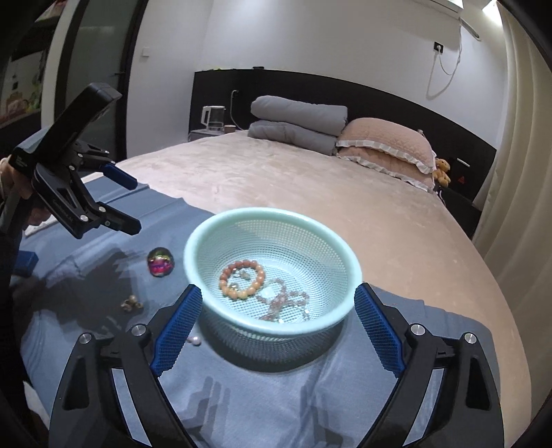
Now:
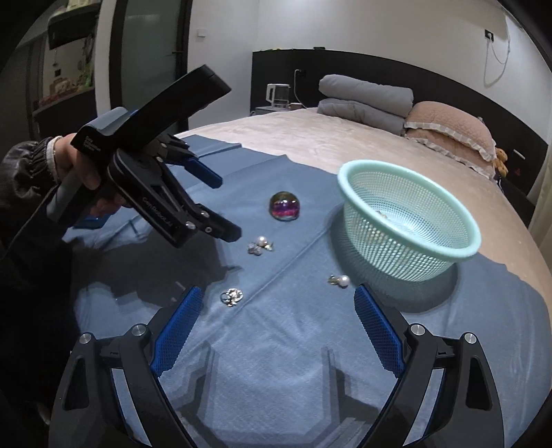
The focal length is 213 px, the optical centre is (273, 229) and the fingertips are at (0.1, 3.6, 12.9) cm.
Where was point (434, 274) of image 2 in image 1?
[305, 332]
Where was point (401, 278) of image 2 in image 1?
[260, 338]
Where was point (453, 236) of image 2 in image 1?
[335, 281]
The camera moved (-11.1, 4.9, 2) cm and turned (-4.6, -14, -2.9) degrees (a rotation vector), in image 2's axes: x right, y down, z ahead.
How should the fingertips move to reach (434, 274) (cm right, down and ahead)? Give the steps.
In image 1: (305, 332)
Lens distortion: too large to triangulate
Estimated depth ≈ 18.4 cm
Right of the camera ≈ 17.9 cm
Down from the camera ≈ 5.0 cm
Offset = (right, down, depth) − fingertips = (17.9, 5.0, 18.4) − (0.1, 3.6, 12.9) = (17.8, 1.4, 5.5) cm
Is that point where the fingertips would close? no
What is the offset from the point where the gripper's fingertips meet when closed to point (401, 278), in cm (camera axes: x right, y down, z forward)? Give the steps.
In image 1: (260, 338)
Lens distortion: too large to triangulate
Estimated depth ≈ 20.0 cm
Right of the camera ≈ 14.0 cm
Down from the camera ≈ 5.4 cm
Offset = (right, down, depth) − fingertips = (14.0, 5.4, 20.0) − (0.1, 3.6, 12.9) = (13.9, 1.8, 7.1) cm
Is that point where the fingertips would close? no
